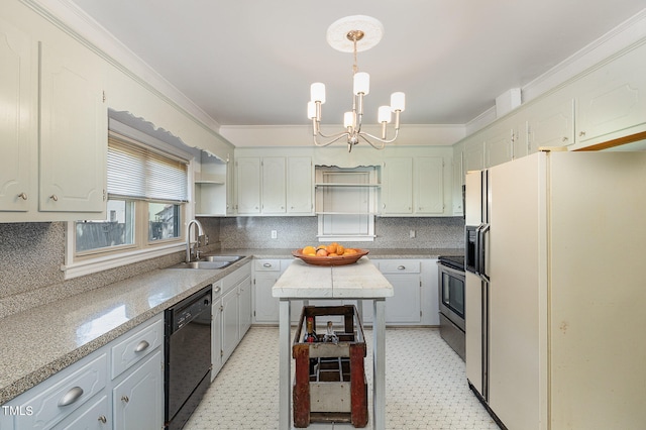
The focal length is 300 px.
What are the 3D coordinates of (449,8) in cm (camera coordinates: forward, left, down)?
(175, -74, -121)

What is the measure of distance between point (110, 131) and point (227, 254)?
1.76 m

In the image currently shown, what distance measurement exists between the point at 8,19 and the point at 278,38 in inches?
53.7

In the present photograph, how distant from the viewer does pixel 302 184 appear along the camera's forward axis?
3.79m

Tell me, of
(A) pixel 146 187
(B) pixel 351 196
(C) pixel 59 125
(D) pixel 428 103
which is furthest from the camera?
(B) pixel 351 196

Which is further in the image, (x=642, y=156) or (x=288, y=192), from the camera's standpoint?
(x=288, y=192)

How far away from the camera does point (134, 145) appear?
2477mm

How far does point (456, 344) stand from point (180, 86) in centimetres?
365

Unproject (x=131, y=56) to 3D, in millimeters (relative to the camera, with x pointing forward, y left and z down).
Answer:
(2221, 1421, -1181)

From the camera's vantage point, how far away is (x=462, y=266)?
113 inches

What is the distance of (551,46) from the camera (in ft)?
7.04

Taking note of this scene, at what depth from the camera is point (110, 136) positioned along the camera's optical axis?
2162mm

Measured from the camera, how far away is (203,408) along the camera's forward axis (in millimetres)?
2145

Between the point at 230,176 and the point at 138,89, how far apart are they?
1.90m

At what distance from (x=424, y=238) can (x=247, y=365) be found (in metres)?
2.69

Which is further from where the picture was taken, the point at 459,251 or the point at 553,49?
the point at 459,251

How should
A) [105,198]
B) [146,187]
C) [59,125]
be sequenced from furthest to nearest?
1. [146,187]
2. [105,198]
3. [59,125]

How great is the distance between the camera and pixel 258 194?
150 inches

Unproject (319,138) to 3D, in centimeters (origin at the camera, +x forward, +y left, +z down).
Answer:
(403, 5, -103)

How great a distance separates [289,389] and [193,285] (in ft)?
3.23

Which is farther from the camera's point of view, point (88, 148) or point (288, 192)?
point (288, 192)

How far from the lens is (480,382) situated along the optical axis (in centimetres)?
212

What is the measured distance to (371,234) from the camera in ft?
13.4
